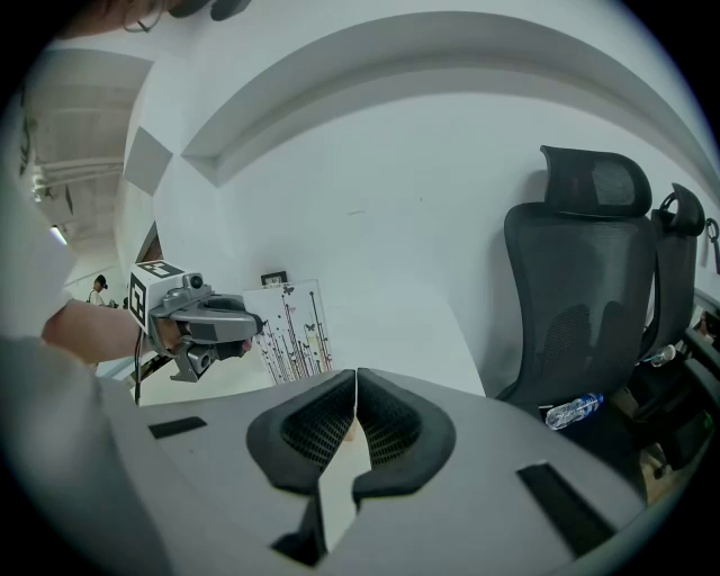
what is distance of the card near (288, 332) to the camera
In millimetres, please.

Depth: 158 mm.

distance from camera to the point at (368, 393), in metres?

About 0.093 m from the camera.

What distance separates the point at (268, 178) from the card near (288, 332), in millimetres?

Just about 570 mm.

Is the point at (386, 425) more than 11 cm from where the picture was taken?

No.

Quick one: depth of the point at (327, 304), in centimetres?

56.3 cm from the camera.

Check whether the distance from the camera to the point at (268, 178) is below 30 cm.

No.

